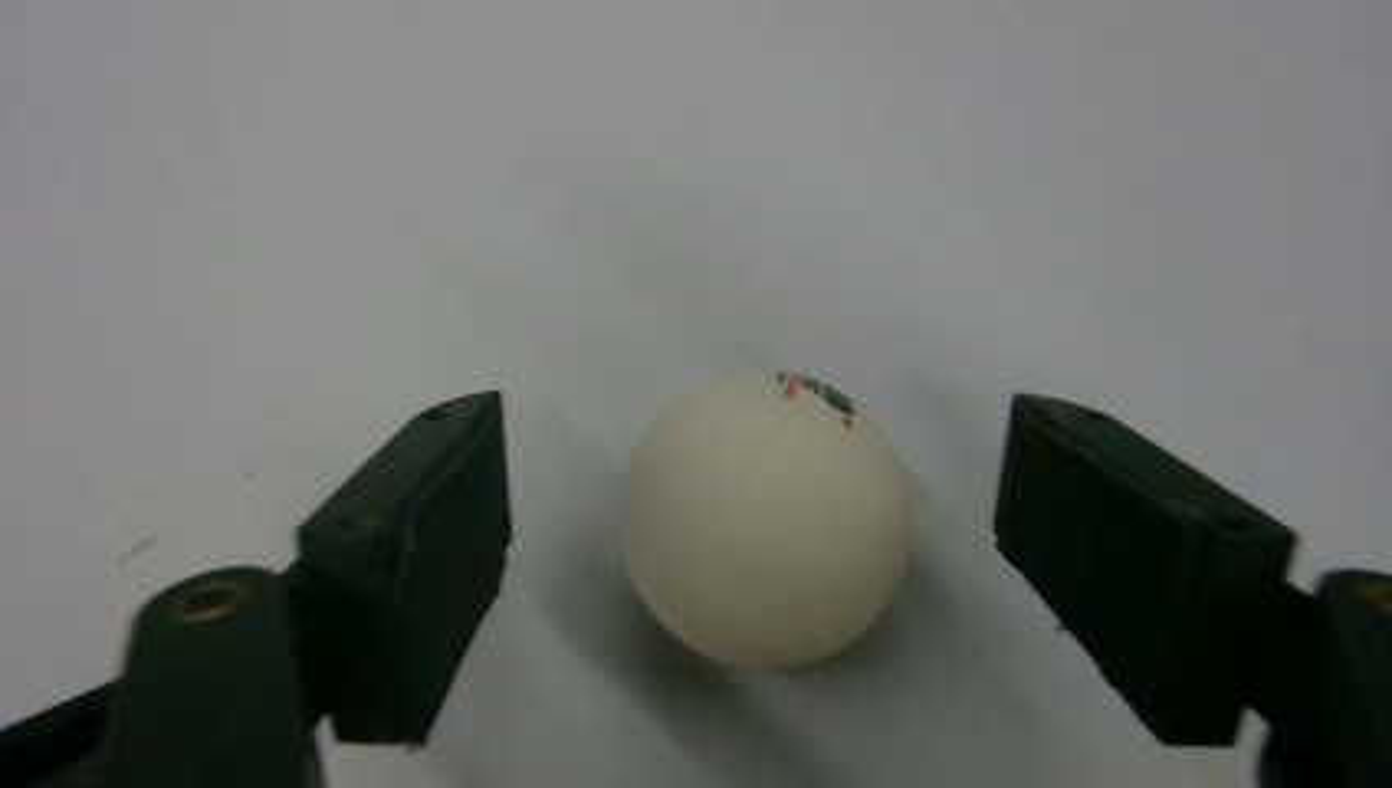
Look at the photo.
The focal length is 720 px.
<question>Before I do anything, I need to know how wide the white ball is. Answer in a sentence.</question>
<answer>I'd put it at 3.7 cm.</answer>
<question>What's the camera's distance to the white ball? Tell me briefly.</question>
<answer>Estimated at 8.5 cm.</answer>
